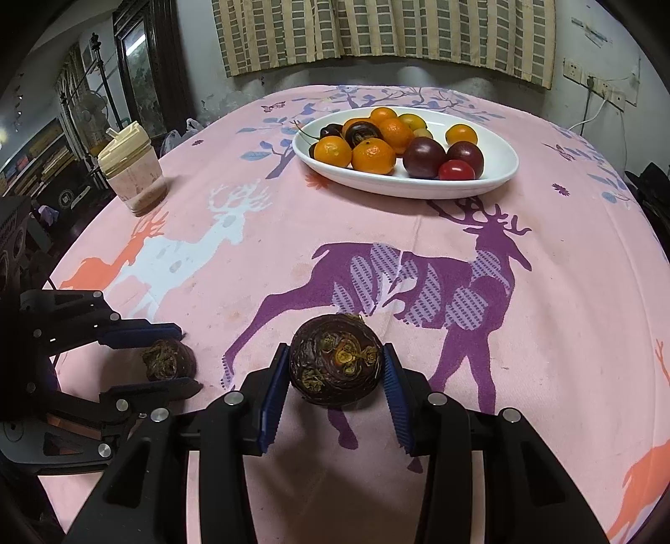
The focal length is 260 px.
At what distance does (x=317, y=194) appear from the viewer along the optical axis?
230 millimetres

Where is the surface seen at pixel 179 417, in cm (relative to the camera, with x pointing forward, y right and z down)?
(6.8, -5.4, 4.5)

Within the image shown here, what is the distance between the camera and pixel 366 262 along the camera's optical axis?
0.172m

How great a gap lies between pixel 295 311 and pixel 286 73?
4.169 feet

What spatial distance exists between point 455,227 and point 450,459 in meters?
0.175

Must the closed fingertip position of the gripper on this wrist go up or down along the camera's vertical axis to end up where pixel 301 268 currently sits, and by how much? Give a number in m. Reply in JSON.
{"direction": "up", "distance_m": 0.048}

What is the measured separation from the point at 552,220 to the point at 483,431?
230mm

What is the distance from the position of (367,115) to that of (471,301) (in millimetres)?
317

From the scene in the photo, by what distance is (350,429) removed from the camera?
11.2 cm

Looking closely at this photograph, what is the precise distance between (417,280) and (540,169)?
0.288 metres

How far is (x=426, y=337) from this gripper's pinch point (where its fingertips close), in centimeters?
5.1

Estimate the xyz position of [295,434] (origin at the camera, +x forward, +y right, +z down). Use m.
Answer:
(0.113, -0.021, 0.075)

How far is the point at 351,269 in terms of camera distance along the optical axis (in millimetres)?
171

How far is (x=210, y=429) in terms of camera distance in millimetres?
60

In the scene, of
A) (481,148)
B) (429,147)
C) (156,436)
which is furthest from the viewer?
(481,148)

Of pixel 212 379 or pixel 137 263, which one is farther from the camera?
pixel 137 263

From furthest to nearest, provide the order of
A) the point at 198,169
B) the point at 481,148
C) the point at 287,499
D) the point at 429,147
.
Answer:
1. the point at 198,169
2. the point at 481,148
3. the point at 429,147
4. the point at 287,499

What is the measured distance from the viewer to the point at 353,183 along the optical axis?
0.197m

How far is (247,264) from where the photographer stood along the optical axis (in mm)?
187

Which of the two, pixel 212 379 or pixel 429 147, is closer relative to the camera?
pixel 212 379

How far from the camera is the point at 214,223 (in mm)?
227

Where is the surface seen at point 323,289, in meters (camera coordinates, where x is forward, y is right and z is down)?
(0.165, -0.008, 0.003)

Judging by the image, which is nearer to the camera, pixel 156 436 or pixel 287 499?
pixel 156 436

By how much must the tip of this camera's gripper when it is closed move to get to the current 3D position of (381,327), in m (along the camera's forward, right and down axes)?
(0.015, 0.024, -0.013)

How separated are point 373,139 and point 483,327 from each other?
0.618 ft

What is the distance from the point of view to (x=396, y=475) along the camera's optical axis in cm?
9.5

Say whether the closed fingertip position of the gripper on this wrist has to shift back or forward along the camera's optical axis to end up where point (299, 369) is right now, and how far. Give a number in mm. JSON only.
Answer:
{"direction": "back", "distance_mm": 26}
